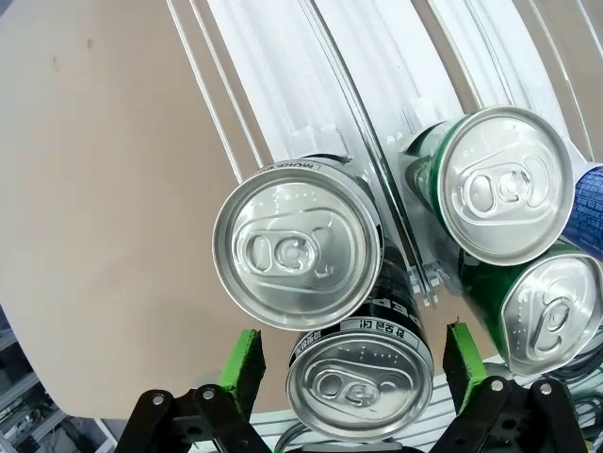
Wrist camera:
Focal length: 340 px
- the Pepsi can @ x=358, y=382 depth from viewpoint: 11.3 cm
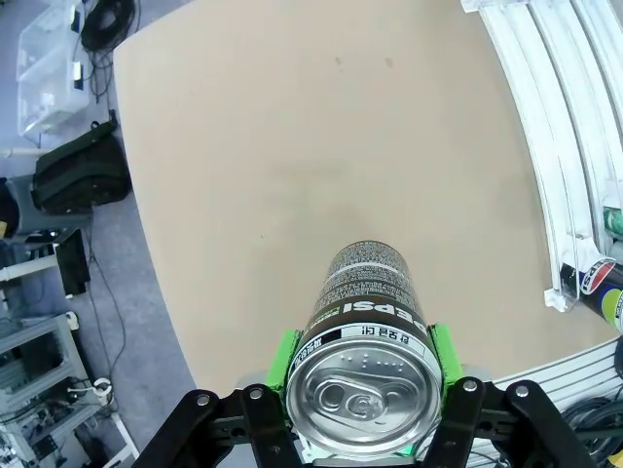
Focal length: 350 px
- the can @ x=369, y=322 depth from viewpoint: 11.3 cm
